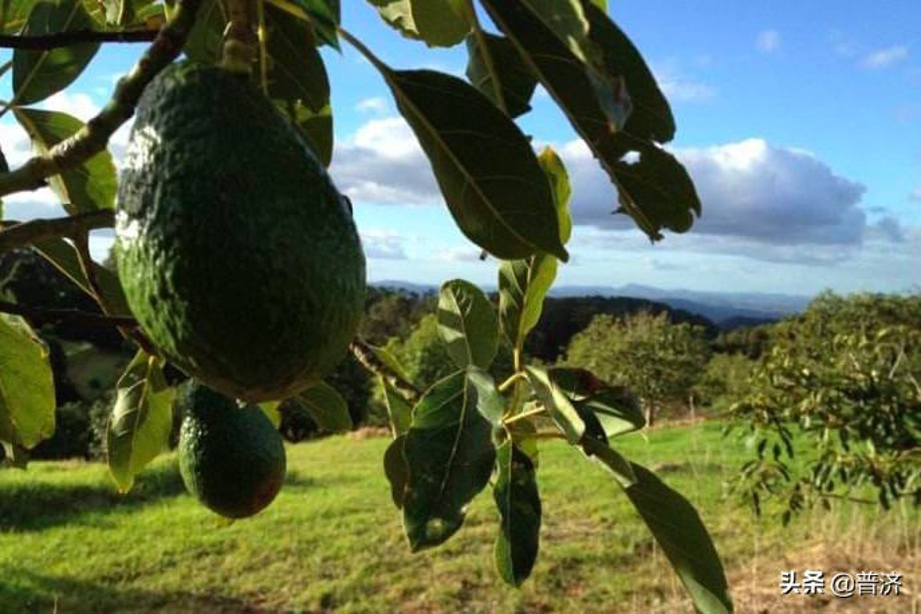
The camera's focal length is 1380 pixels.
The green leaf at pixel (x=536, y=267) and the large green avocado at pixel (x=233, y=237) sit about 29.1 centimeters from each other.
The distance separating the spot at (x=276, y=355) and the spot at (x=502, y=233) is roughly 11.0 centimeters.
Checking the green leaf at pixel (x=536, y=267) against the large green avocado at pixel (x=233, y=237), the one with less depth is the large green avocado.
